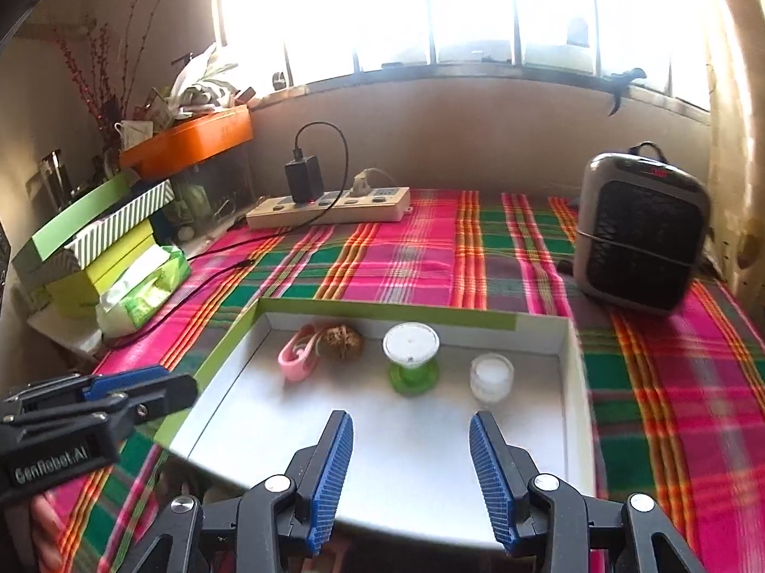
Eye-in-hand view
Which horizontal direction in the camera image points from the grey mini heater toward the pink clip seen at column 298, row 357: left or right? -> left
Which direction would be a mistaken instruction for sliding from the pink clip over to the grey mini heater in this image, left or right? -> left
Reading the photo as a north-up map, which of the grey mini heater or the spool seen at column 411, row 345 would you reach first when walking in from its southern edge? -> the spool
